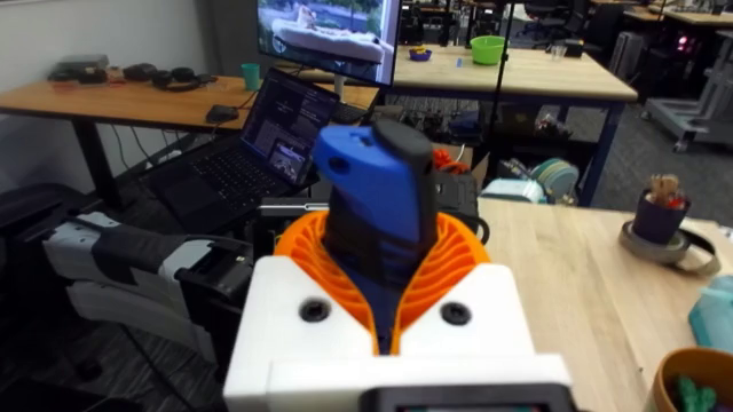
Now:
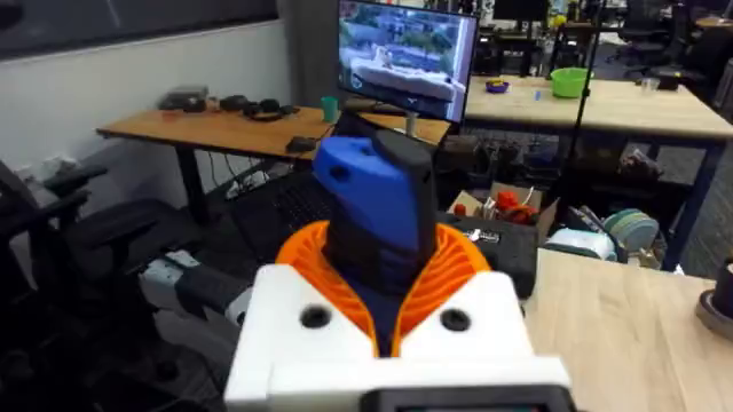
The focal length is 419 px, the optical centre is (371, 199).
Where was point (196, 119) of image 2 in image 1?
[96, 91]
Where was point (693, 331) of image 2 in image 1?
[619, 256]
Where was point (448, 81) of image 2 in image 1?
[376, 42]
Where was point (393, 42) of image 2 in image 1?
[316, 2]
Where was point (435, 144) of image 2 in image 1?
[365, 109]
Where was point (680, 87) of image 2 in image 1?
[584, 55]
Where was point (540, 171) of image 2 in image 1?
[463, 137]
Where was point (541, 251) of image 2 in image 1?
[480, 200]
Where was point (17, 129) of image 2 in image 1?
out of view
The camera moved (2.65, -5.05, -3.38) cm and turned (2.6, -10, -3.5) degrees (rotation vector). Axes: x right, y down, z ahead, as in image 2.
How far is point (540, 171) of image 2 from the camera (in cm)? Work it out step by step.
Match in image 1: (463, 137)
Lens distortion: small
Corrected for the turn = (463, 137) rotated by (-2.6, 10, 3.5) degrees = (546, 162)
Parallax in y = 162 - 171 = -9 px, too small to triangulate
Depth by eye ~ 255.2 cm
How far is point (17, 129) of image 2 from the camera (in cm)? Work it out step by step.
Match in image 1: out of view, so can't triangulate
Depth by eye ~ 163.6 cm
